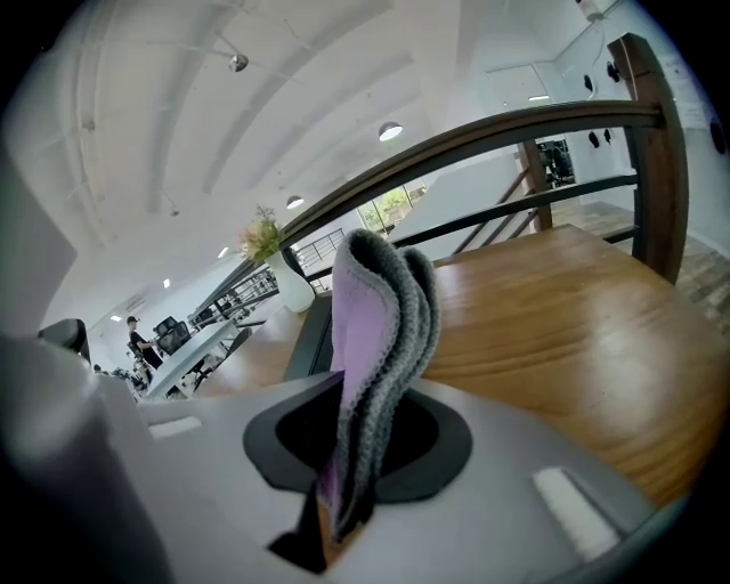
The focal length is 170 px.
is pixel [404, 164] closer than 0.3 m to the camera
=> Nope
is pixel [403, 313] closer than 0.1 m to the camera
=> Yep
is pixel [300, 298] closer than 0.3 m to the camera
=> Nope
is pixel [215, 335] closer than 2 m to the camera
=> Yep
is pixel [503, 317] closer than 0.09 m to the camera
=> Nope
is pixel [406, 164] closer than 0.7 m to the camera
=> Yep
